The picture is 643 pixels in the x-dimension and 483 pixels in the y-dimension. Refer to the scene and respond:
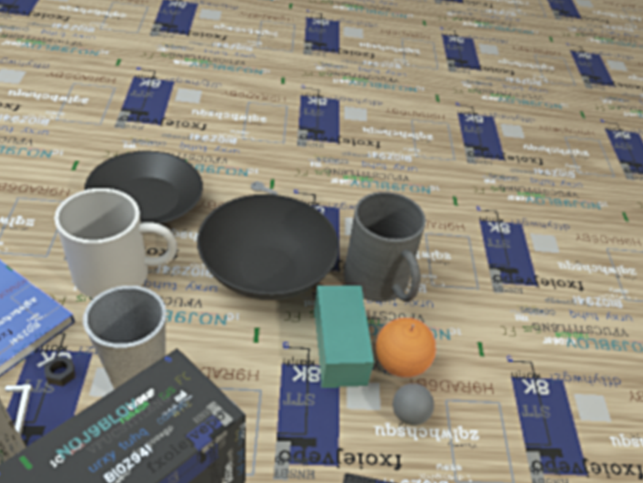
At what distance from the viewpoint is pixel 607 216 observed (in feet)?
3.04

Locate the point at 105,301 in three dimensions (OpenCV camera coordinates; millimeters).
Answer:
(-196, 55, 607)

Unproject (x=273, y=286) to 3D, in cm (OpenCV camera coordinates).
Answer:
(-5.6, 5.4, 77.1)

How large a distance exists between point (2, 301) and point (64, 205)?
0.12m

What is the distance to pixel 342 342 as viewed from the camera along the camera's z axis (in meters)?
0.67

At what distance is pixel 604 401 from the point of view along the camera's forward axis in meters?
0.70

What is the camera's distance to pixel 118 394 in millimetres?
343

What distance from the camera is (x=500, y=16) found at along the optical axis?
1341 millimetres

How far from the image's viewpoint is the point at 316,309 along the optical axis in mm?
730

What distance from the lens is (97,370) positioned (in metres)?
0.68

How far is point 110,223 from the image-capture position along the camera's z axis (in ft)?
2.52

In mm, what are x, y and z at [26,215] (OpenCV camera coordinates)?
(-356, -30, 822)

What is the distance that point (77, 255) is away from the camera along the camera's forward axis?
27.36 inches

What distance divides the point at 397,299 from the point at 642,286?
1.108 feet

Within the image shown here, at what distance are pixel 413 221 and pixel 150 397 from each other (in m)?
0.47
